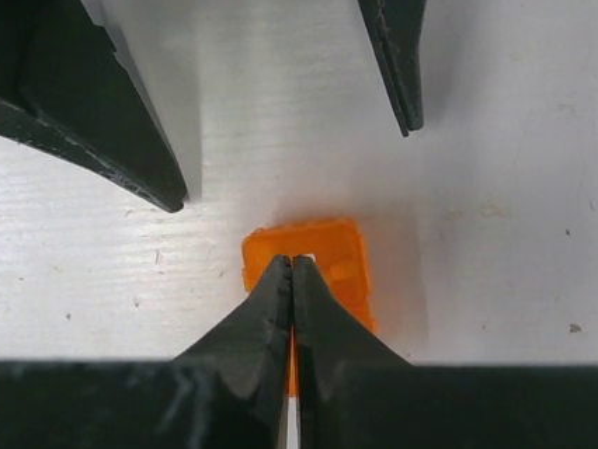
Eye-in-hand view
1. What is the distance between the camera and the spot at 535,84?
approximately 181 mm
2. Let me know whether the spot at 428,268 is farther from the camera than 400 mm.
nope
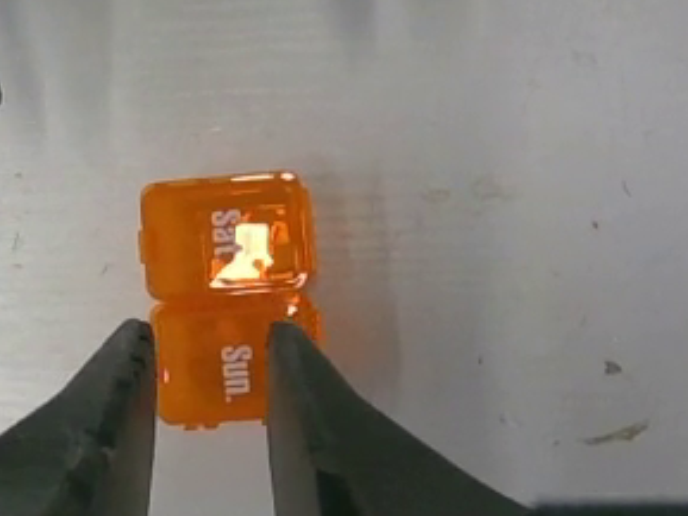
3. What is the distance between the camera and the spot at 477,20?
approximately 244 mm
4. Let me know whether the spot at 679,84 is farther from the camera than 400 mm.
nope
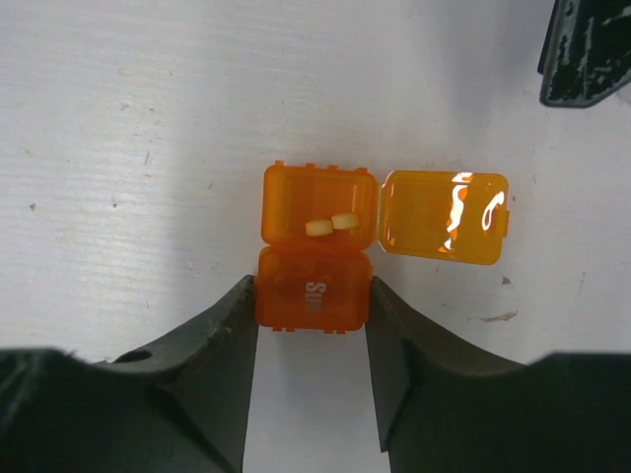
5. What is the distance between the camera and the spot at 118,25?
approximately 137 mm
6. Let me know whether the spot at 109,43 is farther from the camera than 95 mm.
yep
